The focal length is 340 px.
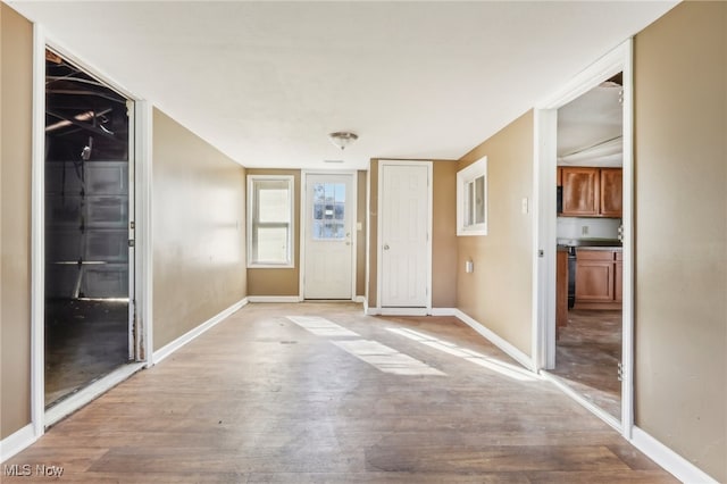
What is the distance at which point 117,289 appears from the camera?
4.69 meters

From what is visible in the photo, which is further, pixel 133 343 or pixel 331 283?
pixel 331 283

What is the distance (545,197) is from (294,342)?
8.79ft

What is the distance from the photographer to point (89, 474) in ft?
5.07

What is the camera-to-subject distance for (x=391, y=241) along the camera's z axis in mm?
4828

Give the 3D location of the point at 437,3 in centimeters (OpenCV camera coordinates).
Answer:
(34, -110, 158)

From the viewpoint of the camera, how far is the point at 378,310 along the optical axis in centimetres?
483

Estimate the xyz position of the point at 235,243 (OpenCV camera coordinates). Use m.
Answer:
(-1.89, 0.03, 5.05)

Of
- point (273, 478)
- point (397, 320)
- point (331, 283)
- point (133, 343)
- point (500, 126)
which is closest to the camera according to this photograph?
point (273, 478)

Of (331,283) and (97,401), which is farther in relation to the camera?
(331,283)

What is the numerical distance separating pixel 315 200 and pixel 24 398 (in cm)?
440

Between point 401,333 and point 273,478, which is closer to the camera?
point 273,478

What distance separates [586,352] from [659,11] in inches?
107

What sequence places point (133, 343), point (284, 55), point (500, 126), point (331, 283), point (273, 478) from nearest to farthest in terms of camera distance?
1. point (273, 478)
2. point (284, 55)
3. point (133, 343)
4. point (500, 126)
5. point (331, 283)

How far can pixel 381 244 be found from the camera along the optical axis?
4828 mm

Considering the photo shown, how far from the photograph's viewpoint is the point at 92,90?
3.04m

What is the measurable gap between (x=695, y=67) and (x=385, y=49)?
1.45m

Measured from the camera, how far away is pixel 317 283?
5805 mm

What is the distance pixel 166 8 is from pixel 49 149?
14.2 ft

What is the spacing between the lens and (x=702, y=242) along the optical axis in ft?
4.83

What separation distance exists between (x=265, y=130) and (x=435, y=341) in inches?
111

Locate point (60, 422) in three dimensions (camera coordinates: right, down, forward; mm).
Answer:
(-1740, 1035, 1961)

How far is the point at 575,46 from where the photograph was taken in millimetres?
1911
